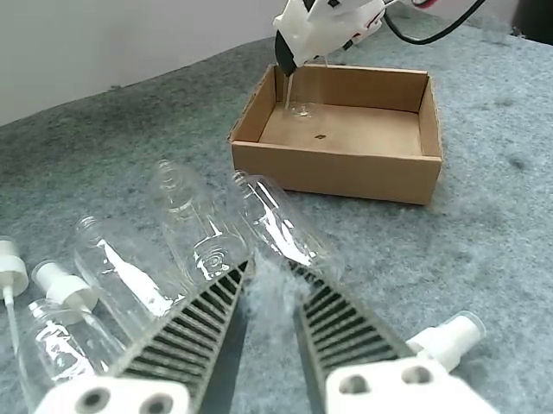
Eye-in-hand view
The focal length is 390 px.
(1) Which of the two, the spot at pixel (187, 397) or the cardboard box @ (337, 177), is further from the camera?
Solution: The cardboard box @ (337, 177).
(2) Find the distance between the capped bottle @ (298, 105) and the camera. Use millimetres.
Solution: 410 millimetres.
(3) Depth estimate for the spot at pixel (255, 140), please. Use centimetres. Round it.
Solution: 35 centimetres.
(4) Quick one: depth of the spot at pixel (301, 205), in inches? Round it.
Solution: 12 inches.
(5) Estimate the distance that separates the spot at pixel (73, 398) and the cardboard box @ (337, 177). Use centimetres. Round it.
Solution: 24 centimetres.
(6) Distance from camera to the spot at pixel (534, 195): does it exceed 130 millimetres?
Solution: Yes.
